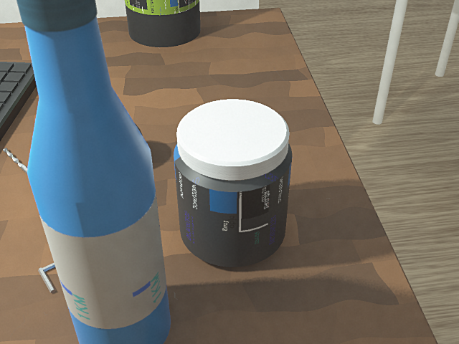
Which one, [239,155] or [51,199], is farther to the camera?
[239,155]

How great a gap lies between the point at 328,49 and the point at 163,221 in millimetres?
1702

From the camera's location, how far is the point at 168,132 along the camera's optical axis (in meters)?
0.529

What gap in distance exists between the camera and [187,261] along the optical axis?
407 mm

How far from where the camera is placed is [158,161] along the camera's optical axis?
1.624 ft

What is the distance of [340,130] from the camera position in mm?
1641

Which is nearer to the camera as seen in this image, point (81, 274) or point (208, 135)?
point (81, 274)

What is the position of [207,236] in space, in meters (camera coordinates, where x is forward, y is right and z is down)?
(0.381, -0.015, 0.044)

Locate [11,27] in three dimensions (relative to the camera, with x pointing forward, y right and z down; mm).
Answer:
(698, -271, -180)

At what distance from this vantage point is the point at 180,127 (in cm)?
36.7

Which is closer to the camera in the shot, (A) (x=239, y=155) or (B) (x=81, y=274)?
(B) (x=81, y=274)

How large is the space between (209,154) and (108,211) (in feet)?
0.326

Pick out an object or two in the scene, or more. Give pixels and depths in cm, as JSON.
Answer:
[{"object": "bottle", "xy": [93, 182], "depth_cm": 25.2}]

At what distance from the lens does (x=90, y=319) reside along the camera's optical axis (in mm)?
314

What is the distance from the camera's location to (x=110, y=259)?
0.281 meters

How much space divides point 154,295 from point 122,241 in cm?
5.8

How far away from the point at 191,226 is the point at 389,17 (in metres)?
2.056

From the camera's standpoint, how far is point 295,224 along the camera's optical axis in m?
0.435
